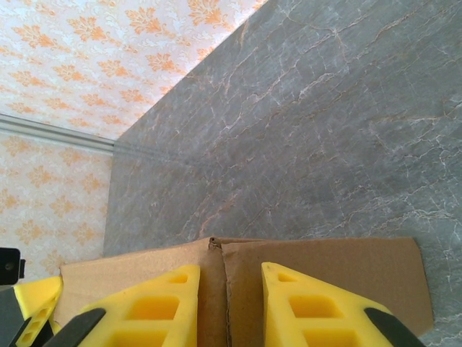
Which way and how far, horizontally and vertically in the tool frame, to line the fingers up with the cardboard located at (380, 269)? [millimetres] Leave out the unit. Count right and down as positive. [72, 31]
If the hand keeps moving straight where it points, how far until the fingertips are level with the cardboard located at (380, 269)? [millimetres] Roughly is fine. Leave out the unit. 35
